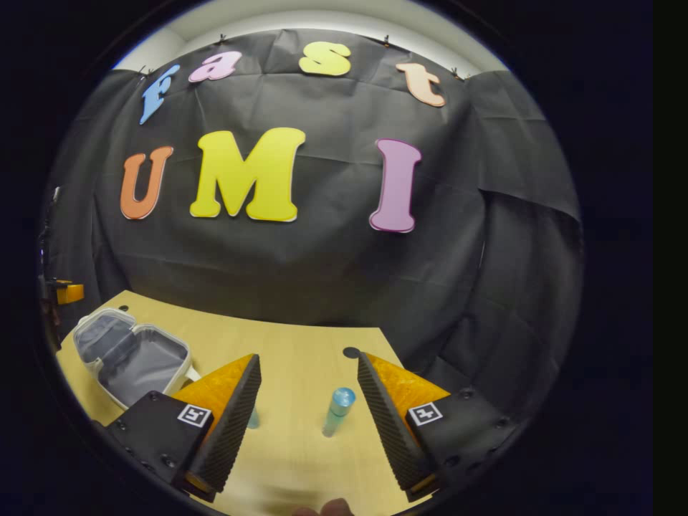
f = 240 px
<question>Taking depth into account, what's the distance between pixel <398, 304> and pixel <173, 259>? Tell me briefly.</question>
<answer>Straight-line distance, pixel <398, 304> to pixel <173, 259>: 84.8 centimetres.</answer>
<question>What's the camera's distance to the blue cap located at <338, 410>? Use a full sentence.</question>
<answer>Judging by eye, the blue cap located at <338, 410> is 28.6 centimetres from the camera.</answer>
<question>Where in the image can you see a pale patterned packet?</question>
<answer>I'd need a view that shows the pale patterned packet, and this one doesn't.</answer>
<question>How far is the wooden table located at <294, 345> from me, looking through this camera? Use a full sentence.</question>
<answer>The distance between the camera and the wooden table located at <294, 345> comes out to 64.8 centimetres.</answer>
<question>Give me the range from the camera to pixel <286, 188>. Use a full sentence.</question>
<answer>The distance from the camera to pixel <286, 188> is 66.4 centimetres.</answer>
